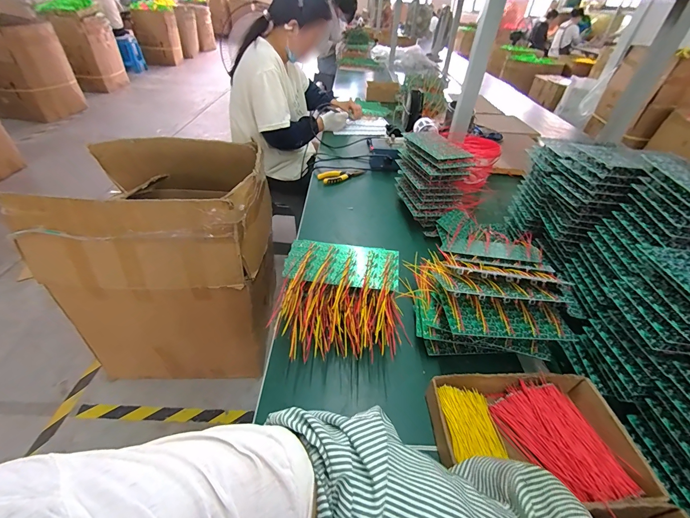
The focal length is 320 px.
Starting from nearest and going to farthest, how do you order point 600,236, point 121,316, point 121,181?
point 600,236, point 121,316, point 121,181

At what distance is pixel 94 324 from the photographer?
0.917 metres

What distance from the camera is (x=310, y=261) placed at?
21.27 inches

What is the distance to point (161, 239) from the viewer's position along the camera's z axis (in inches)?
31.92

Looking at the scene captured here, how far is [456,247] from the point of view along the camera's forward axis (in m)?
0.655

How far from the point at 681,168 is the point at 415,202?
18.08 inches

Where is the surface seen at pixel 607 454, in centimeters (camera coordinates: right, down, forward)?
(33.7, 25.0, 40.6)

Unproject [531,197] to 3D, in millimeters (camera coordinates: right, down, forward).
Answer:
(418, -138, 709)

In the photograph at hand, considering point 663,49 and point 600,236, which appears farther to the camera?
point 663,49

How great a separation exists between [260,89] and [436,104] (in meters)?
0.856

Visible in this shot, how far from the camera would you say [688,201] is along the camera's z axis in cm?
38.8

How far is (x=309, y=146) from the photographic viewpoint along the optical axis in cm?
134.9

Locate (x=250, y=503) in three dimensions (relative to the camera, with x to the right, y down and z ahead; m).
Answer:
(-0.056, 0.143, 0.186)

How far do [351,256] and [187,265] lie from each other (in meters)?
0.534

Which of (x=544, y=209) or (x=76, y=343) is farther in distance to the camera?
(x=76, y=343)

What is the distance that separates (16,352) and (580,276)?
6.560ft

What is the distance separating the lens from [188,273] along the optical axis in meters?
0.877

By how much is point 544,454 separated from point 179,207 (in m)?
0.846

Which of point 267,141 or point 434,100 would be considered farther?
point 434,100

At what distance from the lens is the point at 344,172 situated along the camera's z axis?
100.3cm

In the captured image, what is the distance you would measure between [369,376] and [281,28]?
1.251 meters

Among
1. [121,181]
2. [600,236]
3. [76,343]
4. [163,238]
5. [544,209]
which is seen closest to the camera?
[600,236]

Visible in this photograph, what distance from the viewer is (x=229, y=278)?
90.4 centimetres
